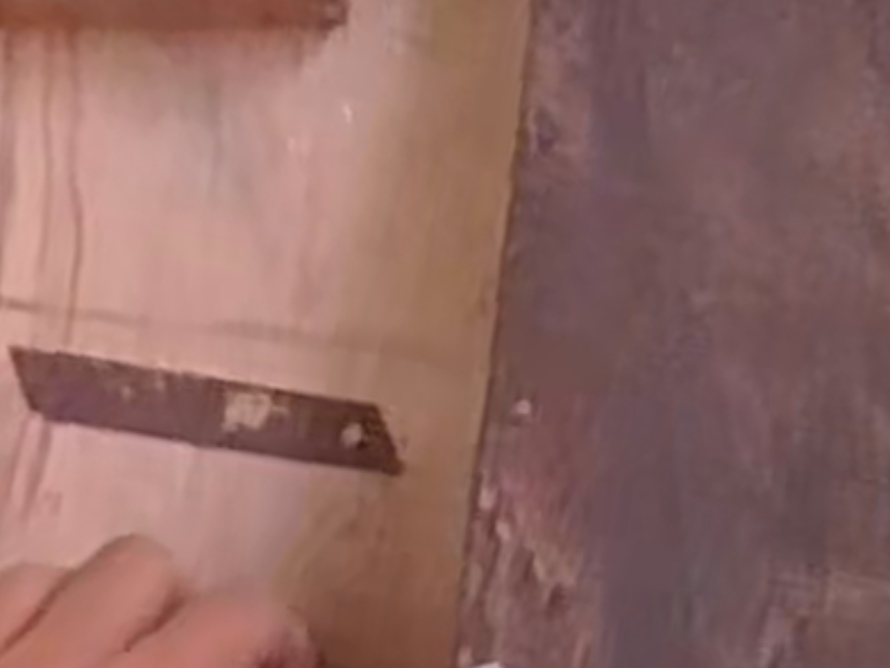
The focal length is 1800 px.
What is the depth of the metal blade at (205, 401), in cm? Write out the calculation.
Edges: (16, 379), (396, 443)
Real span ≈ 10.1 cm
Apparent span = √((396 − 16)² + (443 − 379)²) = 385 px
Depth = focal length × real span / apparent span = 1800 × 10.1 / 385 = 47.2 cm
